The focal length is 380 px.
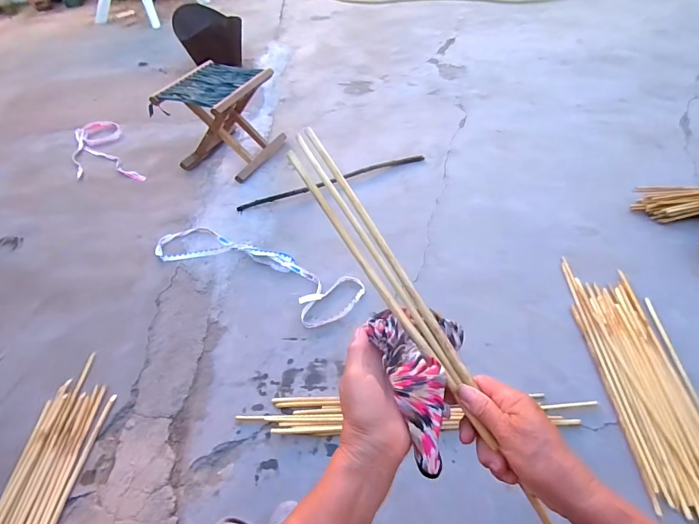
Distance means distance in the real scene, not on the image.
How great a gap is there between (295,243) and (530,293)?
24.88 inches

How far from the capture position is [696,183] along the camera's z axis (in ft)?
3.58

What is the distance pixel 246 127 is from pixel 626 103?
135.5 cm

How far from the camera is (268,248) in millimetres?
1090

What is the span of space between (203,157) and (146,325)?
0.68 meters

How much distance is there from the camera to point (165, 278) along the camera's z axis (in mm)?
1044

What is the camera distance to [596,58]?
161.2cm

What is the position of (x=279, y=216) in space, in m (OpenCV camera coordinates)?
(-0.216, -0.141, 1.183)

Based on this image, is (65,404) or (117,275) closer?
(65,404)

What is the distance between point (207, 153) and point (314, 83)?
0.64m

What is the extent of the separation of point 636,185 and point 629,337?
55.1 cm

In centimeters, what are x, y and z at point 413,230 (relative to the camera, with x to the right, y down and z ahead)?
(18.7, -9.0, 109.9)

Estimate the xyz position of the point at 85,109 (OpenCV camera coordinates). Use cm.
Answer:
(-114.2, -66.1, 167.7)

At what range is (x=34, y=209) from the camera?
4.250ft

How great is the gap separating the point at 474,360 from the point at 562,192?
609mm

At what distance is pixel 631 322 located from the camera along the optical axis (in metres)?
0.82

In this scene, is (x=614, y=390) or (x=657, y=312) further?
(x=657, y=312)

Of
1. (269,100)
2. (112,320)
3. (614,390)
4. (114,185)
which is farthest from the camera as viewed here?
(269,100)

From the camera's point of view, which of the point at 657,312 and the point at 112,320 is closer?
the point at 657,312

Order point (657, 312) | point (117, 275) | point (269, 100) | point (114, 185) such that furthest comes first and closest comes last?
point (269, 100) → point (114, 185) → point (117, 275) → point (657, 312)

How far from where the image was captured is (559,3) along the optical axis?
6.640ft

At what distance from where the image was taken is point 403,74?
170.9 centimetres

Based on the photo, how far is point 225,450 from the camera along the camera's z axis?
0.74 metres
